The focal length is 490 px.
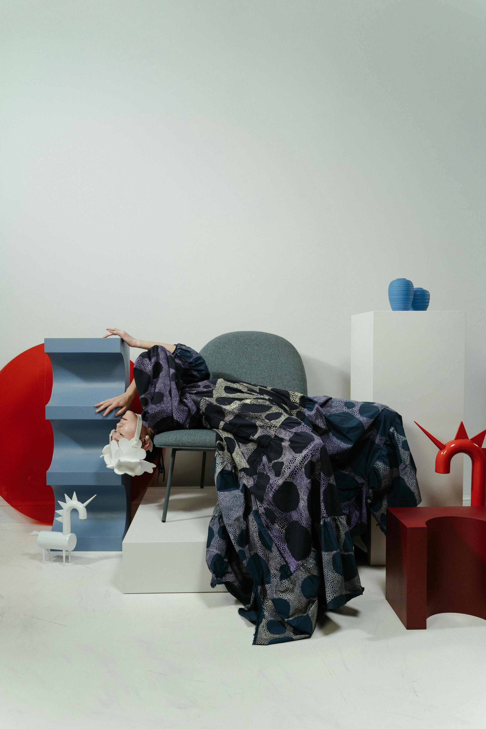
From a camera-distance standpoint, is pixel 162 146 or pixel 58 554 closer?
pixel 58 554

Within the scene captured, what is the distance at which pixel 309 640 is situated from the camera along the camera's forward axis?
4.82 ft

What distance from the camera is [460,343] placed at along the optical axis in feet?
6.65

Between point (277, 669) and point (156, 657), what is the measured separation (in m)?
0.34

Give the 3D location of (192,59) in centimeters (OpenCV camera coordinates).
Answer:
(-26, -157, 254)

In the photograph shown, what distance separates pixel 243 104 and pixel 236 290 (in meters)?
0.97

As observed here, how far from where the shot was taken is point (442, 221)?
105 inches

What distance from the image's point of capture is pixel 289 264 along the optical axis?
262 centimetres

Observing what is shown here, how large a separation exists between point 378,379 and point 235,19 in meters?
2.01

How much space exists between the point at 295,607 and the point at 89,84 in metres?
2.58

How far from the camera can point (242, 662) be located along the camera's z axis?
1358 millimetres

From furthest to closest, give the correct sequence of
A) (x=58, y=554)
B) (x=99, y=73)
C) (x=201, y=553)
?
(x=99, y=73) → (x=58, y=554) → (x=201, y=553)

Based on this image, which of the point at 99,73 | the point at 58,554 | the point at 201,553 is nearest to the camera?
the point at 201,553

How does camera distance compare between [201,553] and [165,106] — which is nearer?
[201,553]

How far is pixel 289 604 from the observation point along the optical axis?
1.50 m

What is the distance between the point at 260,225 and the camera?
2.59m

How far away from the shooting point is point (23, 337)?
255 cm

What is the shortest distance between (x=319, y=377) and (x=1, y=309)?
5.59 ft

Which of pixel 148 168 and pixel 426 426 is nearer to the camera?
pixel 426 426

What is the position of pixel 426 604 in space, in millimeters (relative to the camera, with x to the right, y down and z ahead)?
(586, 765, 1569)

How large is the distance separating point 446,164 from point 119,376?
206 centimetres

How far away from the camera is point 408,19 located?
2.62 metres

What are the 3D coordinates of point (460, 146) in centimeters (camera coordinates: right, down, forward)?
(118, -119, 268)
